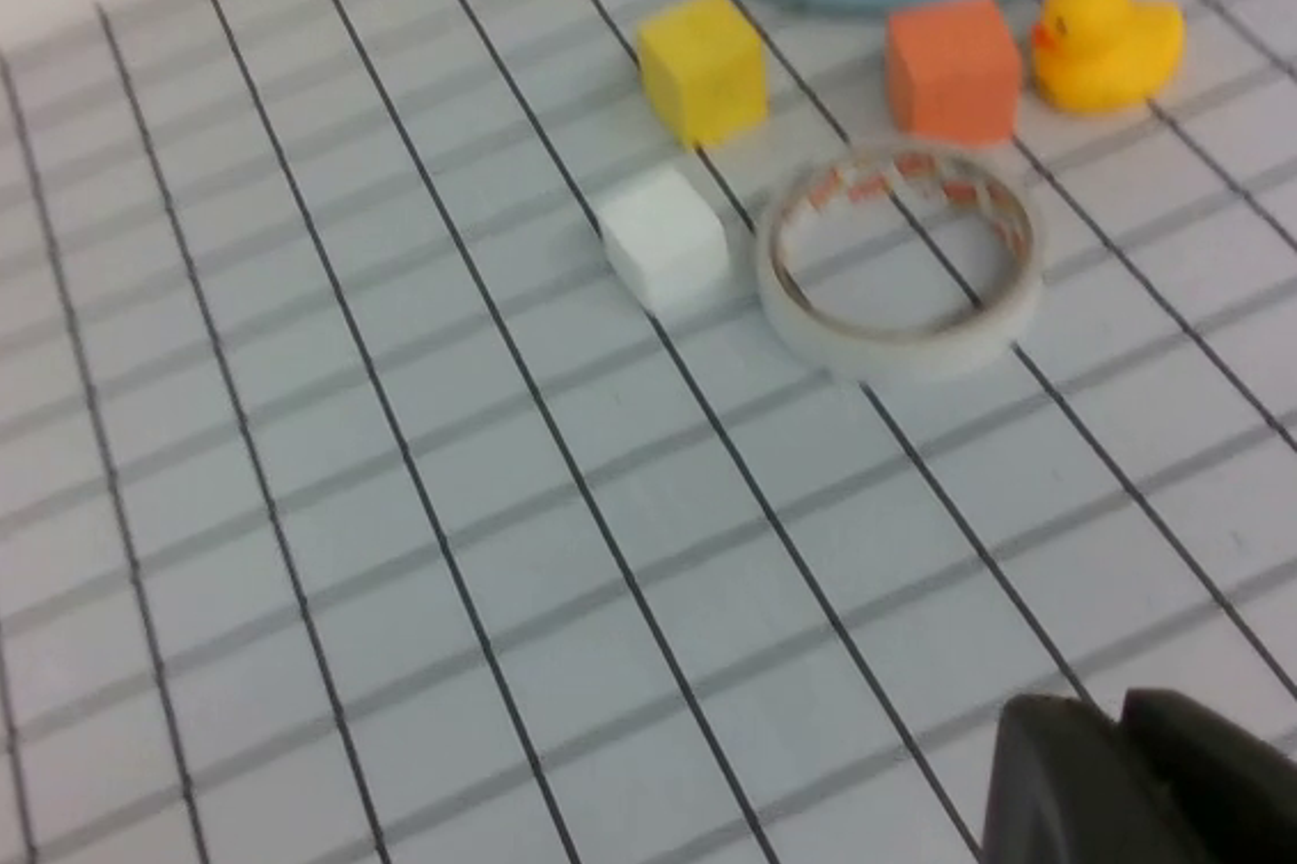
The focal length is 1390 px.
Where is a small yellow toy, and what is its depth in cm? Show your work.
Location: (704, 67)
Opposite edges: (674, 8), (735, 131)
Apparent size = √((735 − 674)² + (131 − 8)²) = 137 px
Physical size ≈ 5.0 cm
Depth = focal length × physical size ÷ apparent size = 1390 × 5.0 ÷ 137 = 50.7 cm
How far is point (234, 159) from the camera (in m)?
0.57
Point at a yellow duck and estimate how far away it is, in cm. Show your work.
Location: (1105, 49)
Opposite edges: (1041, 17), (1166, 80)
Apparent size = √((1166 − 1041)² + (80 − 17)²) = 140 px
Physical size ≈ 4.9 cm
Depth = focal length × physical size ÷ apparent size = 1390 × 4.9 ÷ 140 = 48.7 cm
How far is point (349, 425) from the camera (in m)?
0.48
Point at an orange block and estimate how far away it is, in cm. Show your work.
Location: (954, 60)
Opposite edges: (887, 68), (1020, 68)
Apparent size = 1020 − 887 = 133 px
Physical size ≈ 4.6 cm
Depth = focal length × physical size ÷ apparent size = 1390 × 4.6 ÷ 133 = 48.1 cm
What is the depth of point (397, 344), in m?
0.50
